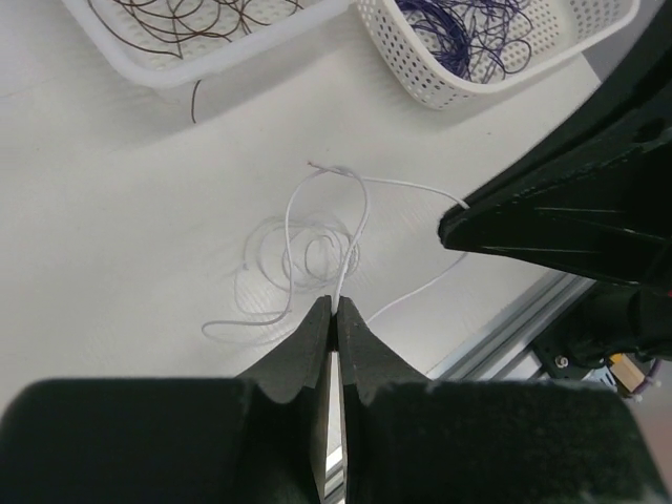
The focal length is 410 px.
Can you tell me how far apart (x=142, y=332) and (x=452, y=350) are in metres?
0.31

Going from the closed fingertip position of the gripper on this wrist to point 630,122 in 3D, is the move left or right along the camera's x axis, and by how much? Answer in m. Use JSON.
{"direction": "right", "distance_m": 0.105}

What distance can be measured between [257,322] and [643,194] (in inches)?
12.81

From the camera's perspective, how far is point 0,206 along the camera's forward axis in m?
0.36

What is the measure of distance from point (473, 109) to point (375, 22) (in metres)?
0.16

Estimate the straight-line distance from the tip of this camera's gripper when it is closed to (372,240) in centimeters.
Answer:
30.2

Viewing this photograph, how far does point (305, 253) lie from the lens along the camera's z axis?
42.5cm

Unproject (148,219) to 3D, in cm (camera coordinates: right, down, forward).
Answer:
(-18.0, -3.7, 38.9)

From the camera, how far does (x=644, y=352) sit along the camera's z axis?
16.59 inches

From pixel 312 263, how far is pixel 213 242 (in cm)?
10.0

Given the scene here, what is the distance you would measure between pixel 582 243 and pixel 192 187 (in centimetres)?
34.6

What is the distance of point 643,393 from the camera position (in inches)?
19.95

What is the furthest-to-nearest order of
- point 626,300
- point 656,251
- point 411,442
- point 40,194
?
point 626,300 → point 40,194 → point 656,251 → point 411,442

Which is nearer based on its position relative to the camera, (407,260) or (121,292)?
(121,292)

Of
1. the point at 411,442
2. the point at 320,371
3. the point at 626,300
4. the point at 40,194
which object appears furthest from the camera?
the point at 626,300

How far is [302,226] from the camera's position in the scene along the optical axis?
42.9cm

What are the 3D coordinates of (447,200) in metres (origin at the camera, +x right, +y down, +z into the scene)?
(0.128, -0.068, 0.481)

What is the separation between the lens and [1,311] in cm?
34.4

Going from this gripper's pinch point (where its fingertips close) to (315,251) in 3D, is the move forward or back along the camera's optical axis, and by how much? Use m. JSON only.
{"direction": "forward", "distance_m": 0.278}

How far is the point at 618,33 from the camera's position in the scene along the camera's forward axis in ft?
1.92

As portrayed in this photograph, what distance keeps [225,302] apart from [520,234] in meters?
0.29

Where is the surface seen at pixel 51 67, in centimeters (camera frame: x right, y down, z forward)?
(-27.3, -18.2, 38.8)

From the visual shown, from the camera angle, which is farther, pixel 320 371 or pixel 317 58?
pixel 317 58

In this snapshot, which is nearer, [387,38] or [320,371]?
[320,371]

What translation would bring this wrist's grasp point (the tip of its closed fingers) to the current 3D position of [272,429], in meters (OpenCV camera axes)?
(-0.005, 0.000, -0.109)

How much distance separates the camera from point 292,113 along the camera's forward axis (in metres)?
0.45

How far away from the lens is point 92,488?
2.9cm
